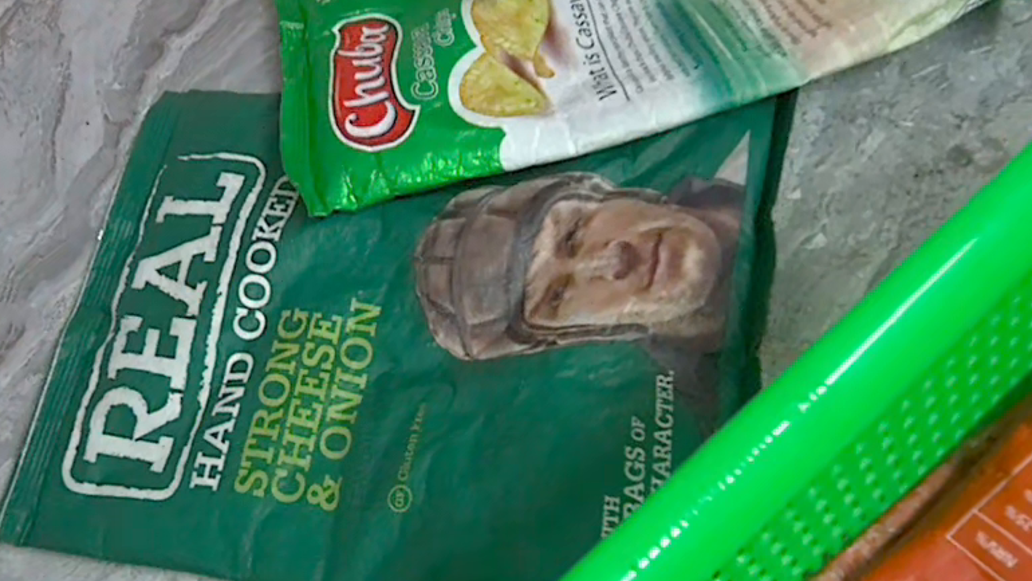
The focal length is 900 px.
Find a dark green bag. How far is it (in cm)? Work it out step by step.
Location: (379, 404)
Endpoints: (60, 348), (755, 354)
Span in the image = √((755 - 60)² + (354 - 348)²) = 695 px
True span ≈ 24.9 cm
Depth = focal length · true span / span in the image = 900 · 24.9 / 695 = 32.2 cm
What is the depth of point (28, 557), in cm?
32.2
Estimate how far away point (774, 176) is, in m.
0.30
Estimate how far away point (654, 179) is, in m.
0.32
